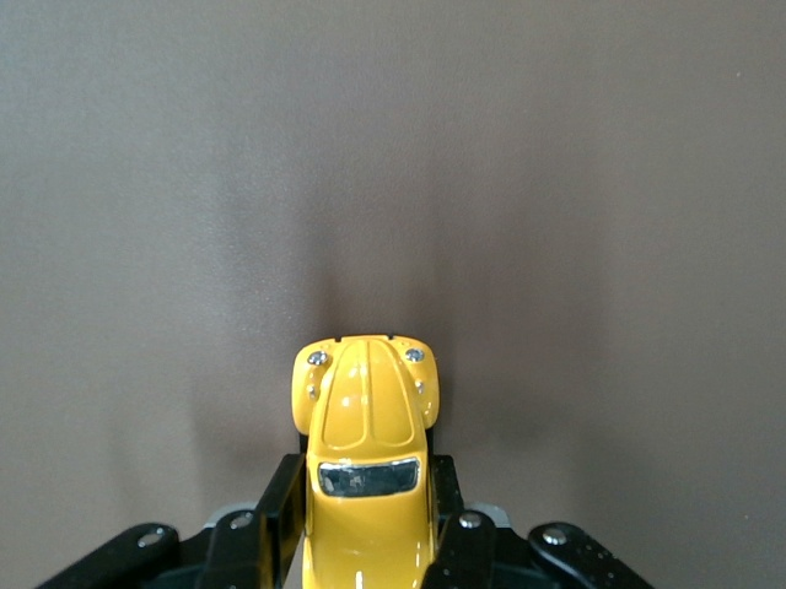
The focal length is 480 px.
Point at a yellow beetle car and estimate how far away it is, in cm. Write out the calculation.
Pixel: (364, 389)
Edges: (306, 461), (428, 461)
Size in the image = 428 - 306 = 122 px
Real size ~ 3.6 cm
Depth = focal length * real size / size in the image = 480 * 3.6 / 122 = 14.2 cm
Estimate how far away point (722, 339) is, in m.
0.185
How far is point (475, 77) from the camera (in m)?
0.165
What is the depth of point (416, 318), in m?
0.172
